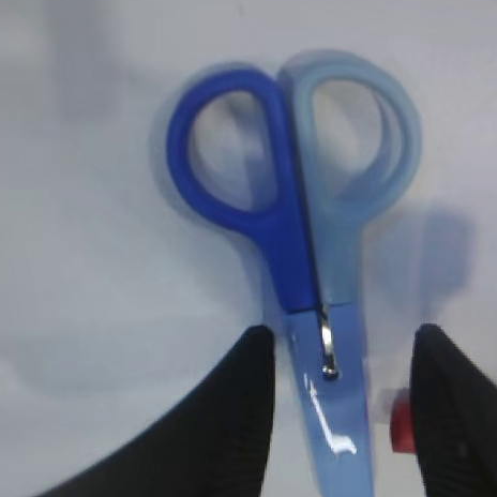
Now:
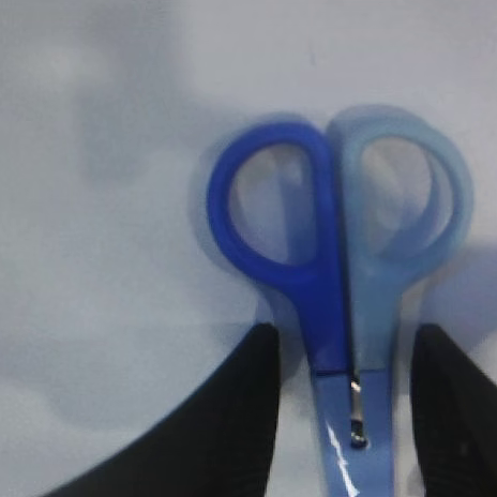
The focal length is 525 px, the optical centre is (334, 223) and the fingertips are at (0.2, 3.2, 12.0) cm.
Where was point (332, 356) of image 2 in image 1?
[300, 293]
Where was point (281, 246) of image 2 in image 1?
[243, 194]
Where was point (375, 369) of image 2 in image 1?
[342, 303]
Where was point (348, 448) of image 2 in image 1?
[321, 380]
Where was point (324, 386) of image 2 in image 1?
[294, 323]
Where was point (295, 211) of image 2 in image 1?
[253, 159]
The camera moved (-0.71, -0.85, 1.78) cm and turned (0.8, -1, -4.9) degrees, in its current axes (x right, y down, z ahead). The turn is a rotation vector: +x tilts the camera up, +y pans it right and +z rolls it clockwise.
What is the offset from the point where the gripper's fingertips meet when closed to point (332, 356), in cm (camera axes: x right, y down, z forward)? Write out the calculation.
Match in image 1: (300, 293)
Lens distortion: small
Corrected for the turn = (300, 293) rotated by (-0.8, 1, 4.9) degrees = (303, 298)
Disparity in y = 298 − 356 = -58 px
Pixels from centre = 298 − 223 = 75 px
Depth = (focal length × move down − pixels from centre × move ahead) ÷ disparity = (525 × (-0.85) − 75 × 1.78) ÷ (-58) = (-446.25 − 133.5) ÷ (-58) = -579.75 ÷ (-58) = 10.0 cm
Right of the camera = (x − centre x) × depth ÷ focal length = (332 − 334) × 10.0 ÷ 525 = 0.0 cm
Down from the camera = (y − centre y) × depth ÷ focal length = (356 − 223) × 10.0 ÷ 525 = 2.5 cm
Offset = (right, down, depth) − fingertips = (0.0, 2.5, 10.0) − (0.2, 3.2, 12.0) = (-0.2, -0.7, -2.0) cm
Would closing now pinch that exact spot? maybe
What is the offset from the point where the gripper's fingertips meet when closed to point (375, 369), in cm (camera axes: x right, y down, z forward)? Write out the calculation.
Match in image 1: (342, 303)
Lens distortion: small
Corrected for the turn = (342, 303) rotated by (-0.8, 1, 4.9) degrees = (344, 311)
Disparity in y = 311 − 369 = -58 px
Pixels from centre = 311 − 223 = 88 px
Depth = (focal length × move down − pixels from centre × move ahead) ÷ disparity = (525 × (-0.85) − 88 × 1.78) ÷ (-58) = (-446.25 − 156.64) ÷ (-58) = -602.89 ÷ (-58) = 10.4 cm
Right of the camera = (x − centre x) × depth ÷ focal length = (375 − 334) × 10.4 ÷ 525 = 0.8 cm
Down from the camera = (y − centre y) × depth ÷ focal length = (369 − 223) × 10.4 ÷ 525 = 2.9 cm
Offset = (right, down, depth) − fingertips = (0.8, 2.9, 10.4) − (0.2, 3.2, 12.0) = (0.6, -0.3, -1.6) cm
Would closing now pinch that exact spot? yes
